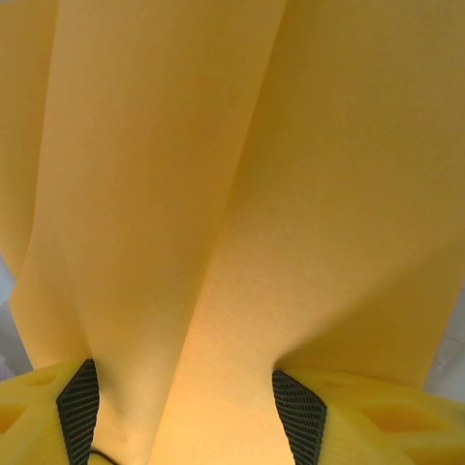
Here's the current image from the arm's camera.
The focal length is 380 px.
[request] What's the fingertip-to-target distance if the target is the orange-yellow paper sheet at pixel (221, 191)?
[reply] 5.4 centimeters, roughly.
